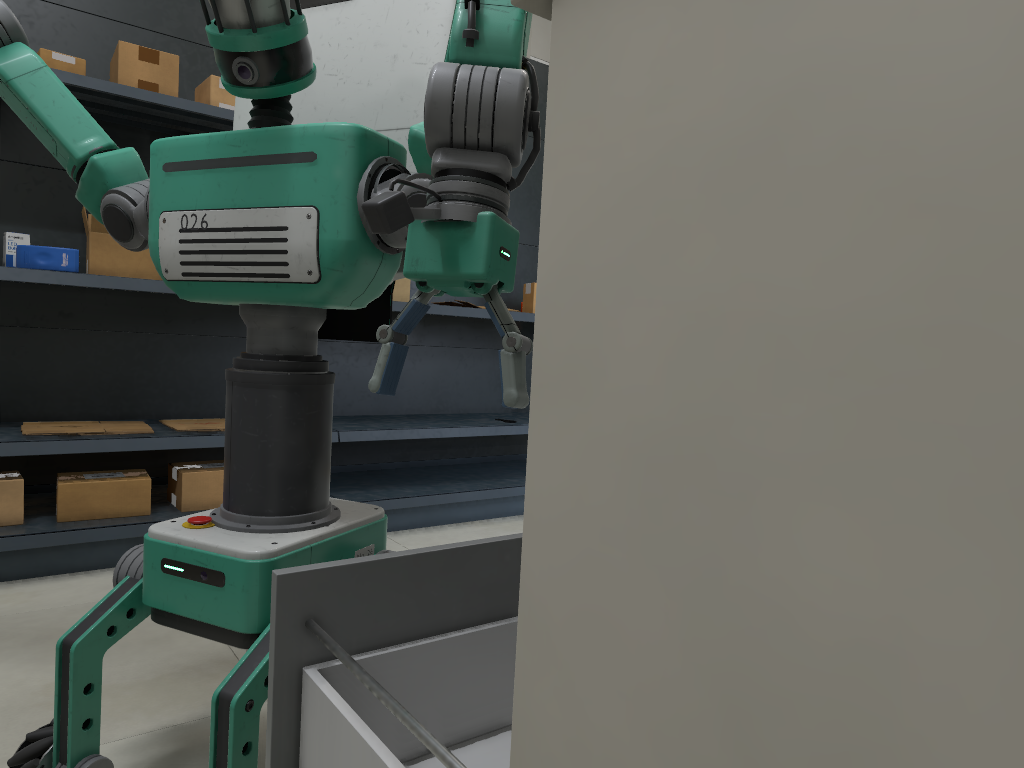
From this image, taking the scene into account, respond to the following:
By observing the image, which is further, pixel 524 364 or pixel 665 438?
pixel 524 364

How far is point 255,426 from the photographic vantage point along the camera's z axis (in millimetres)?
1021

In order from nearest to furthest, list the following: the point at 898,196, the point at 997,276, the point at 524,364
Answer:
the point at 997,276 < the point at 898,196 < the point at 524,364

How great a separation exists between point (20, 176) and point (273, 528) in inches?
71.77

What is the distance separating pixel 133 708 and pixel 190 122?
1.808m

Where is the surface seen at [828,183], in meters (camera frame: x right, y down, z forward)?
(0.105, -0.066, 0.231)

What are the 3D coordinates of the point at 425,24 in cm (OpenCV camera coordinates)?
(-13.5, -55.9, 108.7)

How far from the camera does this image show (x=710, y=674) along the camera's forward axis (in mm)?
267

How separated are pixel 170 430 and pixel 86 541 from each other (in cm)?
41.6

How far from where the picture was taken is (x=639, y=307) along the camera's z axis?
298mm

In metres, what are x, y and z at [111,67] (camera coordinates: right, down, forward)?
(-1.233, -0.974, 2.150)

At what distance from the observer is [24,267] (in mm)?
1870

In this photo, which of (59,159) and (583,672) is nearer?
(583,672)

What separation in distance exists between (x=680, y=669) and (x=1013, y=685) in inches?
4.64

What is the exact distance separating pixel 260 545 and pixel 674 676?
2.612ft

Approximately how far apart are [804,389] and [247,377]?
91.9 centimetres

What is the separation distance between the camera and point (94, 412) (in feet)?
7.568

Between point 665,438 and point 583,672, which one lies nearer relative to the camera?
point 665,438

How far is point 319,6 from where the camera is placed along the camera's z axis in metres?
1.176

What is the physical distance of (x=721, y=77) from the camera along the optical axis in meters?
0.265

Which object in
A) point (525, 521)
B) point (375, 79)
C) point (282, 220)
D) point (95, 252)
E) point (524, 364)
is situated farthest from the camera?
point (95, 252)

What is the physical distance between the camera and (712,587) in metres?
0.267

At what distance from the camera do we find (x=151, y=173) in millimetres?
1059
